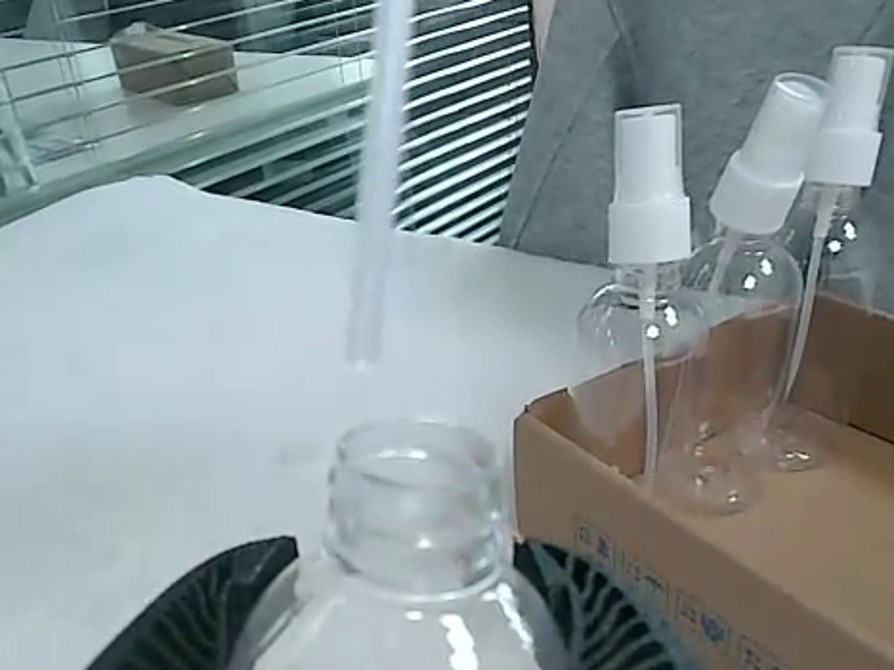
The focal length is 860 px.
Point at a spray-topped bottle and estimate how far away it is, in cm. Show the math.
Position in the image: (747, 273)
Edge pixels: (714, 512), (768, 90)
Apparent size = √((768 − 714)² + (512 − 90)²) = 425 px
True size ≈ 14.9 cm
Distance = focal length × true size ÷ apparent size = 860 × 14.9 ÷ 425 = 30.2 cm
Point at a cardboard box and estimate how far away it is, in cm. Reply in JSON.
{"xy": [849, 565], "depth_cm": 30.1}
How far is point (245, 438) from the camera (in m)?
0.40
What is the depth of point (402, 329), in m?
0.49
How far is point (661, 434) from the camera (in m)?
0.31
